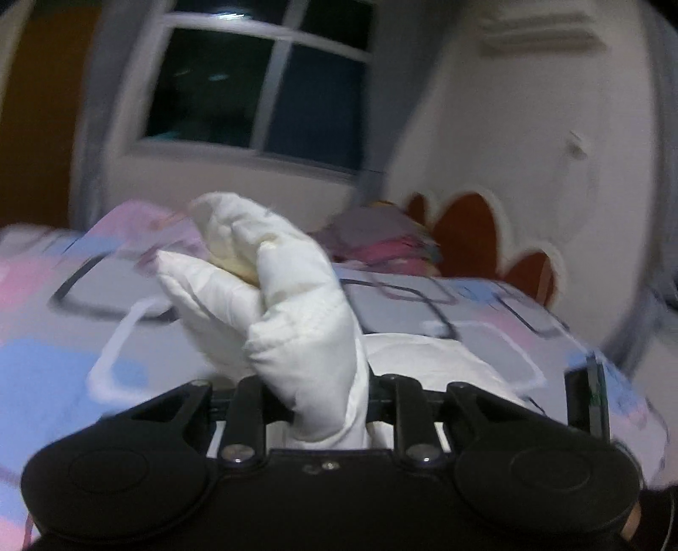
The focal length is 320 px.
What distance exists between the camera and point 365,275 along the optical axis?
2.755 ft

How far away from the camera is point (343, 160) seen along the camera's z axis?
6.570ft

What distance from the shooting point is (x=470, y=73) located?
64.67 inches

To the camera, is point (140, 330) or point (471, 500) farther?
point (140, 330)

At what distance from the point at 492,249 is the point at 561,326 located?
69.5 centimetres

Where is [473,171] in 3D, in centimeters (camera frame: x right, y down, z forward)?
(82.8, -74.3, 168.9)

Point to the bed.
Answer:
[63,347]

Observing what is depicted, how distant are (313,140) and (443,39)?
1340mm

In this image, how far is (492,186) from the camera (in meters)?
1.557

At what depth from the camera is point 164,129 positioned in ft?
5.076

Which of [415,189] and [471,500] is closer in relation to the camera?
[471,500]

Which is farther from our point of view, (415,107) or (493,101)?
(415,107)

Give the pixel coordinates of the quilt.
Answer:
(276, 296)

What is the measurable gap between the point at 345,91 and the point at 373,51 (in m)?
0.365

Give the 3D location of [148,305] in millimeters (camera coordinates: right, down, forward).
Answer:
(-308, 19, 454)

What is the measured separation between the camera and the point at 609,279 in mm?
953

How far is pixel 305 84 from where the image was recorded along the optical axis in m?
1.710

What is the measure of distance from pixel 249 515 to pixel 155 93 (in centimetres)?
215.8

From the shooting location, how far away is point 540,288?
1.238 metres
